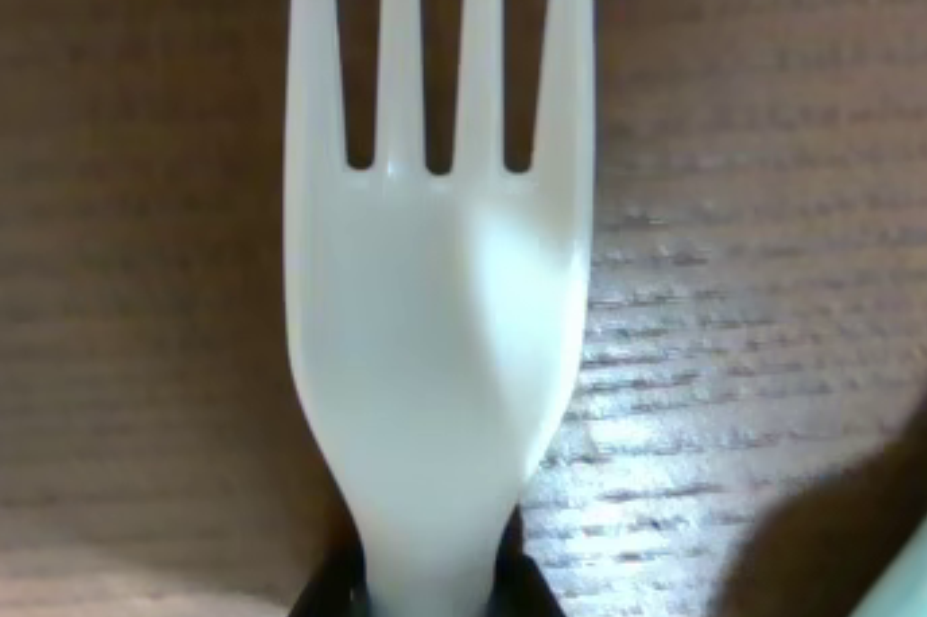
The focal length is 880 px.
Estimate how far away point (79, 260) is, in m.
0.077
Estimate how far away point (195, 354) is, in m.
0.082
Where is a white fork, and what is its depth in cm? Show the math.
Position in the image: (437, 262)
Edge pixels: (286, 313), (583, 321)
Span in pixels = √((583 - 286)² + (321 - 313)²) = 297 px
Physical span ≈ 2.7 cm
Depth = focal length · physical span / span in pixels = 880 · 2.7 / 297 = 8.0 cm
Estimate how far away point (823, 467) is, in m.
0.093
